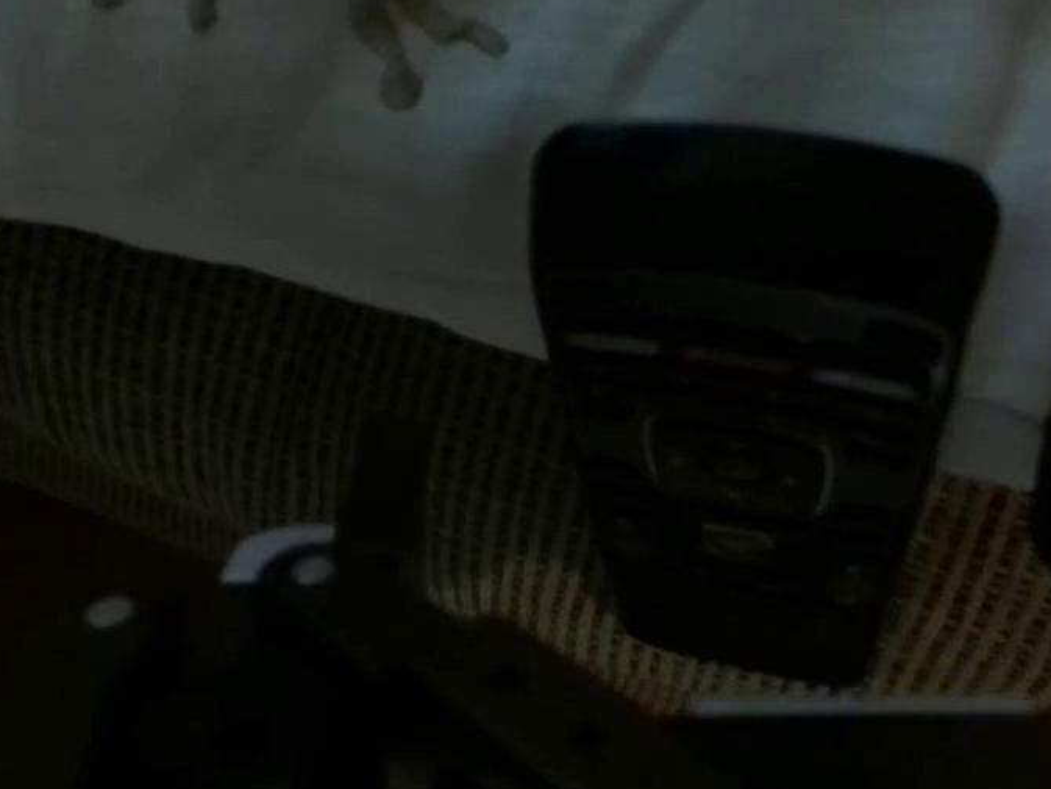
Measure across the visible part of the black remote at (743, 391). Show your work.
True span ≈ 5.2 cm
Endpoints: (548, 347), (941, 436)
Span in pixels = √((941 - 548)² + (436 - 347)²) = 403 px
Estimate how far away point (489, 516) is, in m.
0.25
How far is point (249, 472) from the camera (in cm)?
27.1
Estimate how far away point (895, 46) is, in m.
0.15
